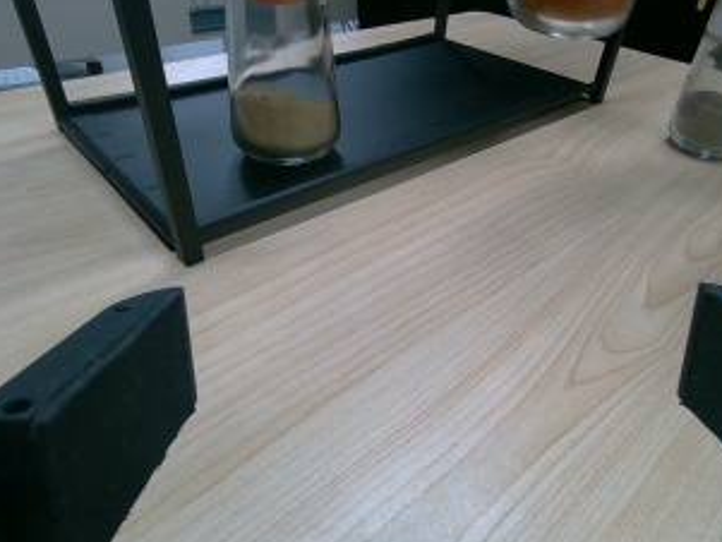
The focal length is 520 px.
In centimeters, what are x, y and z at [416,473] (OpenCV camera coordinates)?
(2.1, 7.5, 19.2)

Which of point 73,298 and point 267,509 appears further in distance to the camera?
point 73,298

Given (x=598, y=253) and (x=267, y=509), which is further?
(x=598, y=253)

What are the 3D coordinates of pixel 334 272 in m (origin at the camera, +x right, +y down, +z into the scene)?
(-0.014, 0.001, 0.286)

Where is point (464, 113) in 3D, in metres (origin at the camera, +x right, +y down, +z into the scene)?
(0.088, -0.134, 0.441)

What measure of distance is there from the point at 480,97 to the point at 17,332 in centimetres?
39.9

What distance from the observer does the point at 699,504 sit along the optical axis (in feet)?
0.596

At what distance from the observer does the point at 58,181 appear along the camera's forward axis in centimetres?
35.7

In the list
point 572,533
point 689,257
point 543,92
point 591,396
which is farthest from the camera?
point 543,92

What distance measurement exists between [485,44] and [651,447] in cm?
58.0

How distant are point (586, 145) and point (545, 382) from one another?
0.896ft

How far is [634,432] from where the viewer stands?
8.09 inches

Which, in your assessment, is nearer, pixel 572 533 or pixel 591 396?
pixel 572 533

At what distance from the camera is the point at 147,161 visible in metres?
0.353

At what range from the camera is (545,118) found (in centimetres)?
46.6

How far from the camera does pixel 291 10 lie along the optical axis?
30.0 centimetres

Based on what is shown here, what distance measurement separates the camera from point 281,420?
21.0 cm

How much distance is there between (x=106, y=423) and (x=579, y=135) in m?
0.452

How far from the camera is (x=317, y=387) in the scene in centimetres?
22.4

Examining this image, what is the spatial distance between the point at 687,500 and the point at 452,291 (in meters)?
0.136

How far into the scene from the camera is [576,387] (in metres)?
0.224

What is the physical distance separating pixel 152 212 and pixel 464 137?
9.24 inches

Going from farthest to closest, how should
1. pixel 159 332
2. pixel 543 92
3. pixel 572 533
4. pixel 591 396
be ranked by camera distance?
pixel 543 92 → pixel 591 396 → pixel 572 533 → pixel 159 332
